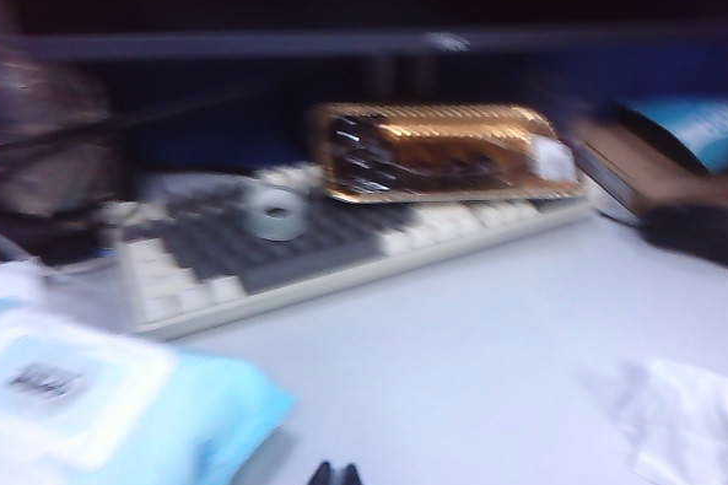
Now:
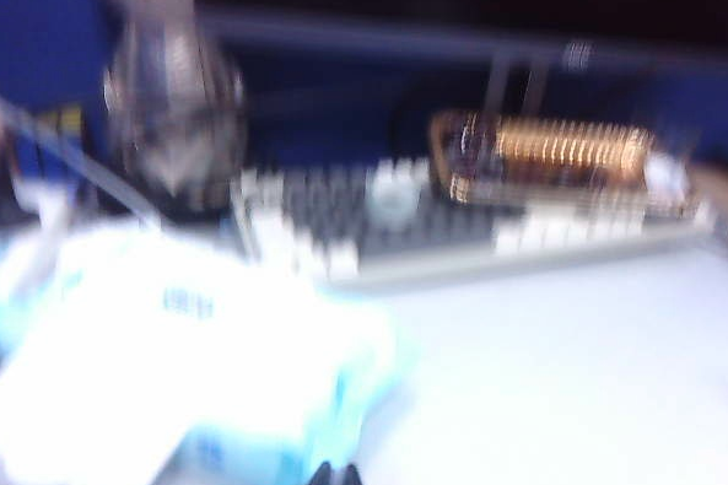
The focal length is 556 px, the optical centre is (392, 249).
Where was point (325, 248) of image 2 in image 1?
[209, 272]
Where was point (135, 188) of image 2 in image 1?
[3, 224]
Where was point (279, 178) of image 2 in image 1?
[158, 202]
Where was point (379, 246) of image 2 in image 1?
[265, 266]
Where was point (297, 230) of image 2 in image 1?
[179, 257]
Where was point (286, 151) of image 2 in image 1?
[175, 154]
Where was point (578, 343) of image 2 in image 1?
[467, 345]
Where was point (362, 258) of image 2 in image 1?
[247, 282]
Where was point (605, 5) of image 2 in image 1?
out of view
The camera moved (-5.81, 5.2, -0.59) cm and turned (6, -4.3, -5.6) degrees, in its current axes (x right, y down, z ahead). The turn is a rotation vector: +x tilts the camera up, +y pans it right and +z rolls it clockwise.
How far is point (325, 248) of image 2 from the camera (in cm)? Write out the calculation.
In image 1: (209, 272)
Lens distortion: small
Without the rotation = (209, 272) rotated by (-6, 4.3, 5.6) degrees = (249, 314)
Disparity in x = 249 − 325 = -76 px
Pixels from centre = 249 − 392 = -143 px
Depth = (focal length × move right − pixels from centre × move ahead) ÷ disparity = (556 × (-5.81) − (-143) × (-0.59)) ÷ (-76) = (-3230.36 − 84.37) ÷ (-76) = -3314.73 ÷ (-76) = 43.6 cm
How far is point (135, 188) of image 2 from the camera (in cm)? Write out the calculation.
In image 1: (3, 224)
Lens distortion: small
Without the rotation = (3, 224) rotated by (-6, 4.3, 5.6) degrees = (64, 248)
Disparity in x = 64 − 135 = -71 px
Pixels from centre = 64 − 392 = -328 px
Depth = (focal length × move right − pixels from centre × move ahead) ÷ disparity = (556 × (-5.81) − (-328) × (-0.59)) ÷ (-71) = (-3230.36 − 193.52) ÷ (-71) = -3423.88 ÷ (-71) = 48.2 cm
